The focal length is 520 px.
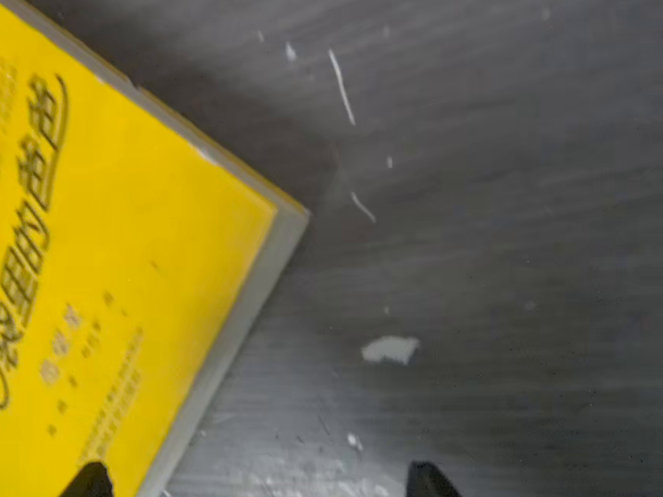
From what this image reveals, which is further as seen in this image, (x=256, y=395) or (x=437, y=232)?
(x=256, y=395)

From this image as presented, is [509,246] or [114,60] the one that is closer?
[509,246]

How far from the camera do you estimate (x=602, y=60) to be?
10.2 centimetres

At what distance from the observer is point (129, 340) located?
126 mm

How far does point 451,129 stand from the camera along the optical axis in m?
0.112

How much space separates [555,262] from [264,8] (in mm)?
84

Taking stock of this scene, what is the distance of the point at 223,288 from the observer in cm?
11.2

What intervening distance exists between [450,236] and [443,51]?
1.44 inches

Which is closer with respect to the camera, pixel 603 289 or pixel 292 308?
pixel 603 289

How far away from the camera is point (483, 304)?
0.115m

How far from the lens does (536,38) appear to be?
4.13 inches

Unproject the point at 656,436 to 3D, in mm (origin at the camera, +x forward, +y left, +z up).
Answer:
(107, -57, -31)

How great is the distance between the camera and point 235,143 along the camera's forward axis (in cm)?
13.1

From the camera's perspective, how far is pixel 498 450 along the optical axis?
0.117 meters

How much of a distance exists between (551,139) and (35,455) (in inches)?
6.05

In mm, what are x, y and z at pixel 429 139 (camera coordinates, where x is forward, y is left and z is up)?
(114, -20, 22)

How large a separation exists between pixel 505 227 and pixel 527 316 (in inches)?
0.67

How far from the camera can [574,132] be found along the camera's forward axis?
0.345 feet

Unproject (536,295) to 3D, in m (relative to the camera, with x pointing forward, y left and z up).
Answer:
(0.111, -0.039, -0.008)

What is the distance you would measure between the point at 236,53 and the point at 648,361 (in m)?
0.107

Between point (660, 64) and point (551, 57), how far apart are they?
0.68 inches
